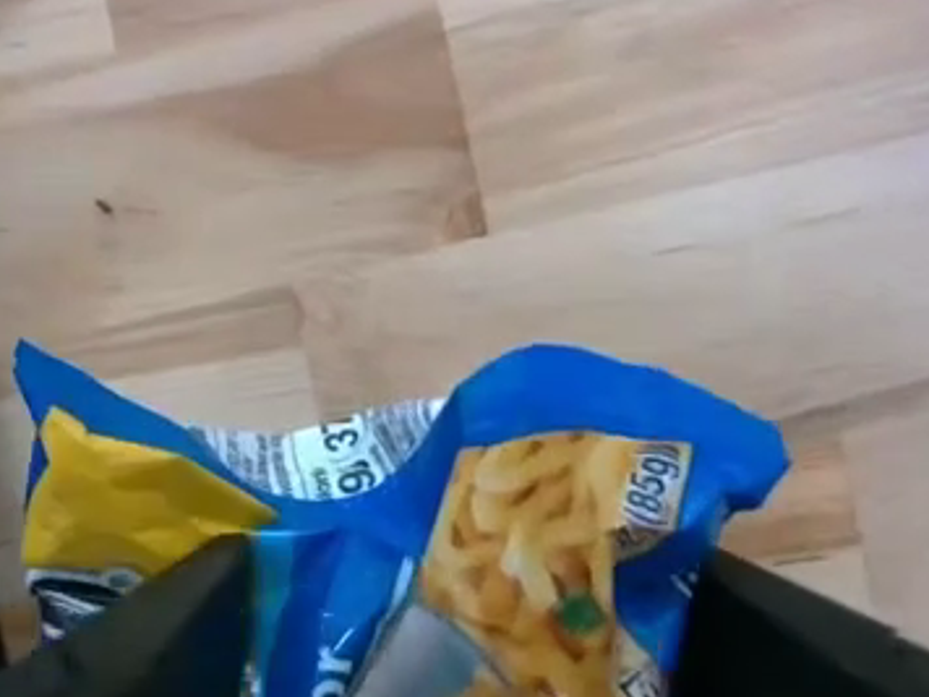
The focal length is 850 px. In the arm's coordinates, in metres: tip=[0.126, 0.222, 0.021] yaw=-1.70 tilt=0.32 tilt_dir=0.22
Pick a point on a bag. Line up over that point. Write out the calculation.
Bag: pixel (314, 570)
Going straight down, the gripper lands at: (451, 566)
Error right in the image ≈ -0.014 m
Error up in the image ≈ 0.004 m
Image right, in the arm's axes = (cos(yaw), sin(yaw)) = (cos(-1.70), sin(-1.70)) = (-0.129, -0.992)
Image up, in the arm's axes = (-sin(yaw), cos(yaw)) = (0.992, -0.129)
Move = error right * image right + error up * image up = -0.014 * (-0.129, -0.992) + 0.004 * (0.992, -0.129) = (0.006, 0.013) m
Target = tip + move = (0.126, 0.222) + (0.006, 0.013) = (0.132, 0.235) m
Distance to move = sqrt(0.006^2 + 0.013^2) = 0.014 m
Lined up before moving (within 0.02 m)? 0.014 < 0.02, so yes
